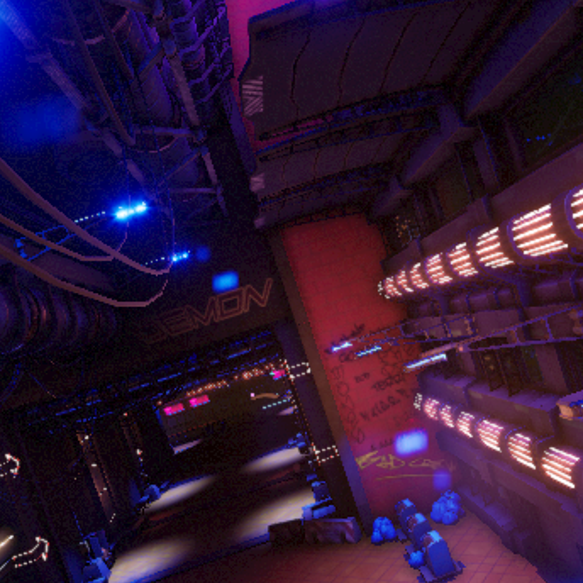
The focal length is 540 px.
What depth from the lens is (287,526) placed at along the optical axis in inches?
876

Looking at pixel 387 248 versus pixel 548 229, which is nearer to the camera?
pixel 548 229

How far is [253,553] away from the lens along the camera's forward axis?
22441 millimetres

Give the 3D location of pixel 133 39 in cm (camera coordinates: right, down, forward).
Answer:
(-269, -423, 991)

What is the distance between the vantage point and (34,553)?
22.0m

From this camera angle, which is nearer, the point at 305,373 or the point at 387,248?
the point at 387,248

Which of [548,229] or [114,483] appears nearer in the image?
[548,229]

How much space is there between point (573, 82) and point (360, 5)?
387 cm

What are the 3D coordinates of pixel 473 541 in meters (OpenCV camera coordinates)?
(6.18, 8.50, 17.35)

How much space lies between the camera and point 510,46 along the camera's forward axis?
9.24 meters

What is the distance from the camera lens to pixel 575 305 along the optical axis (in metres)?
9.14

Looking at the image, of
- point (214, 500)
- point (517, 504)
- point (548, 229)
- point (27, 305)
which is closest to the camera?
point (548, 229)

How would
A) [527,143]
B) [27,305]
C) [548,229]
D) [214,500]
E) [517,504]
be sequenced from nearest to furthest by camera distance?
[548,229] → [527,143] → [27,305] → [517,504] → [214,500]

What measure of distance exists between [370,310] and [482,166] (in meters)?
9.77

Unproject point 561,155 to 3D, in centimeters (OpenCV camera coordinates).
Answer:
(446, -219, 911)

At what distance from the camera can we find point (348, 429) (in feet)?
68.3

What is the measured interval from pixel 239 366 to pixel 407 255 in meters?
11.3

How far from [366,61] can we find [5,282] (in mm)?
10064

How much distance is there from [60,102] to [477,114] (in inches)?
634

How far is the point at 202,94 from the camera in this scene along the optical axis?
792 inches

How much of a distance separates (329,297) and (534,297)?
34.8ft

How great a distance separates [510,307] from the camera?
12.2 metres

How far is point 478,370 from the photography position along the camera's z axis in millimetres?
16164
